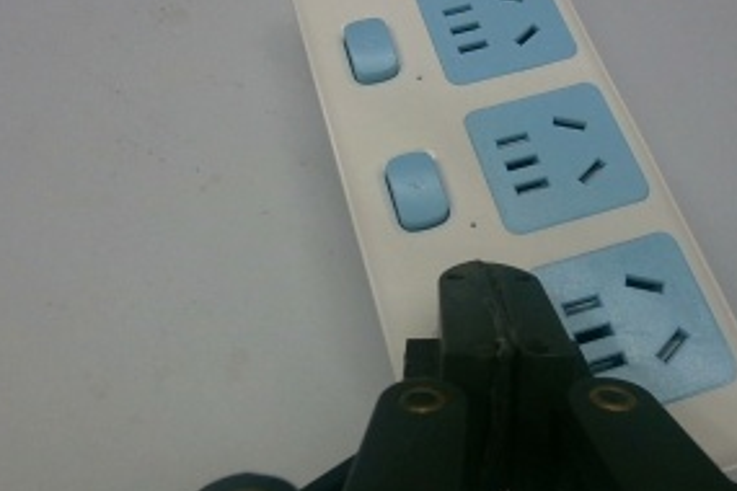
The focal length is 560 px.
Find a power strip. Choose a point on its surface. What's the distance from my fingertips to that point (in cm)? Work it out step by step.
Where the fingertips would meet: pixel (477, 311), depth ≈ 11.2 cm
Power strip: pixel (500, 171), depth ≈ 12.8 cm
Ahead = object depth − fingertip depth = 12.8 − 11.2 = 1.6 cm
Right of the fingertips ≈ 0.6 cm
Down from the fingertips ≈ -3.1 cm
Straight-line distance = √(ahead² + right² + down²) = √(1.6² + 0.6² + (-3.1)²) = 3.5 cm
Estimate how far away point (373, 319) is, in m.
0.147
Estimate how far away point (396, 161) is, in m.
0.127
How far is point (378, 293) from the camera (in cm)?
11.9
